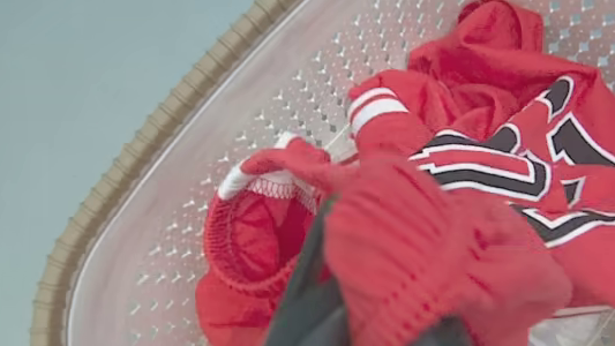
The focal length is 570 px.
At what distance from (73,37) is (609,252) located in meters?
0.368

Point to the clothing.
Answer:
[437,257]

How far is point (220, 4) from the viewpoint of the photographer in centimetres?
39.3

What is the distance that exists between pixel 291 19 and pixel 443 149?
8.0 cm

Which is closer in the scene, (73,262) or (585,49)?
(73,262)

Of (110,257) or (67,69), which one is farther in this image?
(67,69)

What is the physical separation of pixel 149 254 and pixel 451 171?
132 mm

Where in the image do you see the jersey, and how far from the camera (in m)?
[589,200], 0.206 m

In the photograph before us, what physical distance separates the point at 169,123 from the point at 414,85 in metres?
0.133

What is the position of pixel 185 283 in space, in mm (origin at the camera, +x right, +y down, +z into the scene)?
(-56, 52, 274)

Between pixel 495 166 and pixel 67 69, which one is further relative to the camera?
pixel 67 69

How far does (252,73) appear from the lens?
0.772 feet

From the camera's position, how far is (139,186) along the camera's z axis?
226 millimetres

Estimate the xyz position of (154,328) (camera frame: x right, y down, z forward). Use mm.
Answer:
(-64, 66, 250)

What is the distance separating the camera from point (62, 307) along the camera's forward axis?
0.712 ft

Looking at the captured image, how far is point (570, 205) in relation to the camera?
20.5cm

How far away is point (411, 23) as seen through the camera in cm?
29.0

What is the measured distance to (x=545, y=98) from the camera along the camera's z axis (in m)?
0.256

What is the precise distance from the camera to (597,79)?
0.853 feet
